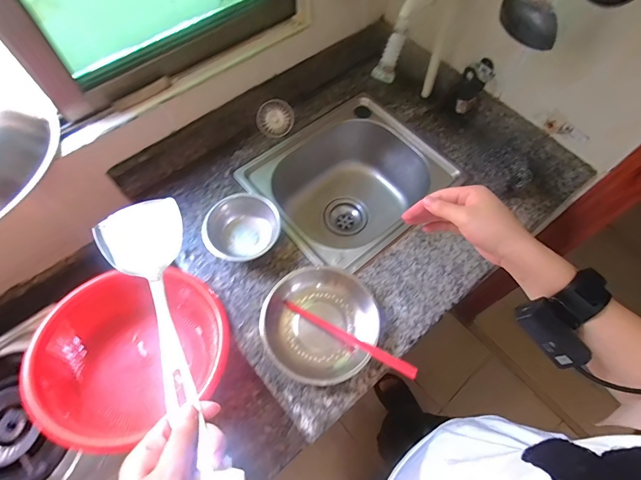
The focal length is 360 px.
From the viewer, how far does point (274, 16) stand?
0.73 m

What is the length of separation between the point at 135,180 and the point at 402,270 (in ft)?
1.77

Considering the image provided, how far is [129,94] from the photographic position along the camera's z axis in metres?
0.65

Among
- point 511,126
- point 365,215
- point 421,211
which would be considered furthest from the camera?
point 365,215

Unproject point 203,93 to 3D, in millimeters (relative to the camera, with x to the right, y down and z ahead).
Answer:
(-230, -288, 710)

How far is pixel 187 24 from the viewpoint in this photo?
0.66m

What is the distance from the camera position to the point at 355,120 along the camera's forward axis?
2.723 ft

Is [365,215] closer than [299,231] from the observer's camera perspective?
No

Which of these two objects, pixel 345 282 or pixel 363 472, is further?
pixel 363 472

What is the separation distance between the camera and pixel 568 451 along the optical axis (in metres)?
0.24

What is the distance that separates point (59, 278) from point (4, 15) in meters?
0.55

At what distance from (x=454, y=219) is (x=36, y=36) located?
611mm

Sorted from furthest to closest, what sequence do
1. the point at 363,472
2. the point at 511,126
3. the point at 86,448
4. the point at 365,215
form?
the point at 363,472
the point at 365,215
the point at 511,126
the point at 86,448

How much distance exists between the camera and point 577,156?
691mm

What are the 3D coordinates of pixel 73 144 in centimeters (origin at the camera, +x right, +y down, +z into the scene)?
(-40.5, -15.6, 59.3)

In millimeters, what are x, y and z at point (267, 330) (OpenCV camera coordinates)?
(-86, 145, 581)

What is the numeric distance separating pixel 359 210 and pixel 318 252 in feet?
0.95

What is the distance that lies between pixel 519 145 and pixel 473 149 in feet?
0.30

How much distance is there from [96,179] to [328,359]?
52.6cm

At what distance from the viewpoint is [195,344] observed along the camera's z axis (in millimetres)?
647

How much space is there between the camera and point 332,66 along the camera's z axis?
2.763 feet

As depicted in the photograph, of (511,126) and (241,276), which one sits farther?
(511,126)

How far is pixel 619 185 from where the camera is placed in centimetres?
66.7
